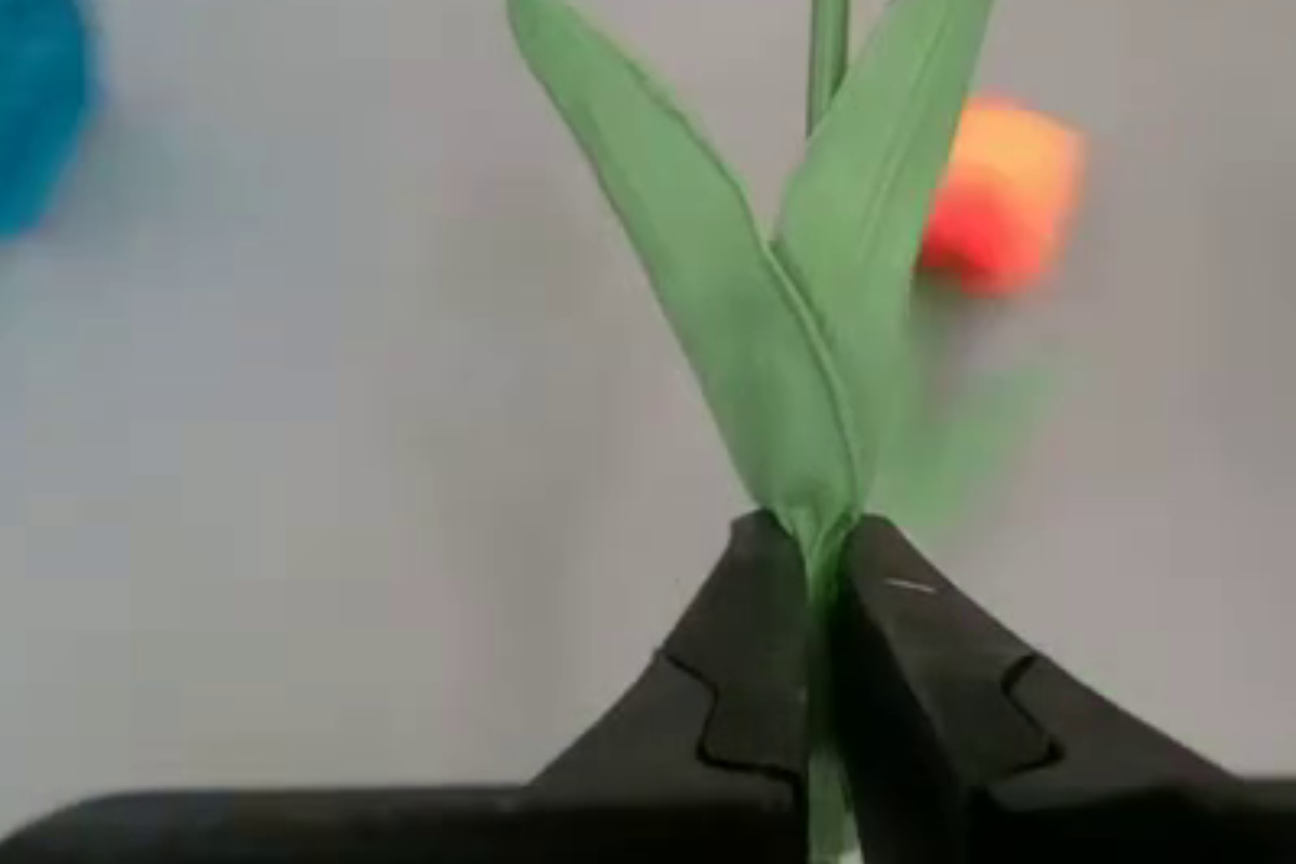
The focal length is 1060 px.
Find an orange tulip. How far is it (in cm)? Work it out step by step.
Position in the image: (1015, 170)
Endpoints: (978, 290), (1033, 110)
Size in the image = sqrt((1033 - 978)^2 + (290 - 110)^2) = 188 px
Physical size: about 4.1 cm
Distance from the camera = focal length * physical size / size in the image = 1060 * 4.1 / 188 = 23.1 cm
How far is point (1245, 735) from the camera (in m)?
0.229
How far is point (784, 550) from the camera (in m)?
0.094
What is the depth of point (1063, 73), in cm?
26.0
